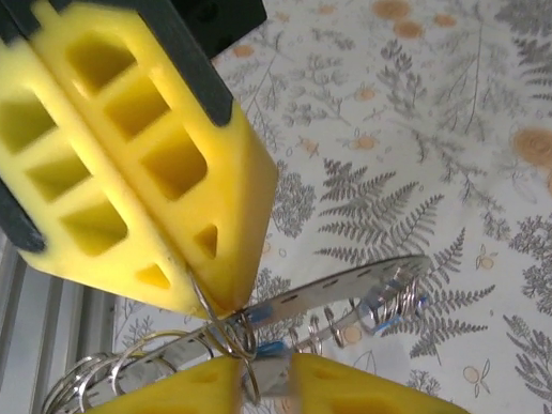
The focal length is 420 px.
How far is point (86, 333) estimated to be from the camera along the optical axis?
0.855 feet

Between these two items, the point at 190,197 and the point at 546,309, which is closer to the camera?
the point at 190,197

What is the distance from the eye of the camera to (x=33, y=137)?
82 millimetres

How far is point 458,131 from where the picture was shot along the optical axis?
13.23 inches

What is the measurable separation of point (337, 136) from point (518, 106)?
0.151 metres

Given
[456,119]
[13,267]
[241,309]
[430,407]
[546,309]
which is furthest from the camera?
[456,119]

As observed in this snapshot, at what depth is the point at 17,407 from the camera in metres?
0.233

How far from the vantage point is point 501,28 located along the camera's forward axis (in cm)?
40.9

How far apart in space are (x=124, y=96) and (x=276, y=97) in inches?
12.08

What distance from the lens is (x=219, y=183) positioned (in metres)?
0.078

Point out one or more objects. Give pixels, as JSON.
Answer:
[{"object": "key", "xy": [269, 321]}]

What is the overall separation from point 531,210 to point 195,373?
11.23 inches

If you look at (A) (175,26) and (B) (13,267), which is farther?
(B) (13,267)

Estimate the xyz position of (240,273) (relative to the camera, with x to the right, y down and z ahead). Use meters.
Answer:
(-0.007, 0.013, 0.082)

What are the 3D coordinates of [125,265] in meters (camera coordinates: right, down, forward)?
(-0.029, 0.011, 0.078)

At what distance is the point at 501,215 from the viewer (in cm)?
28.9

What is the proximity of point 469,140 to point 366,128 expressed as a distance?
0.079m

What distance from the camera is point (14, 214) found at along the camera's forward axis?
0.258ft
